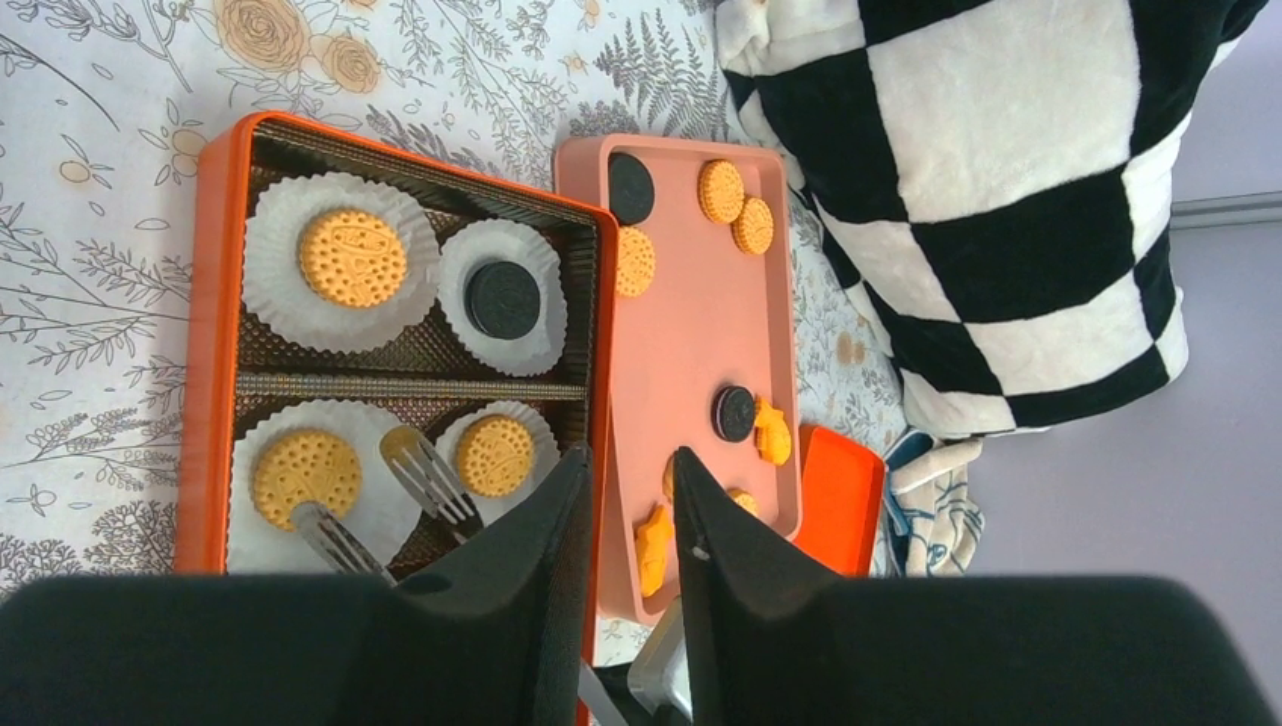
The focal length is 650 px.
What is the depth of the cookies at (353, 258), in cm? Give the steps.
Real span ≈ 4.9 cm
Edge pixels: (300, 258), (405, 258)
Span in the image = 405 − 300 = 105 px
Depth = focal length × real span ÷ span in the image = 650 × 4.9 ÷ 105 = 30.3 cm
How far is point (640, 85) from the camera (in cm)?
47.6
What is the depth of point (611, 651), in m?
0.48
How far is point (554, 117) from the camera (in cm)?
41.8
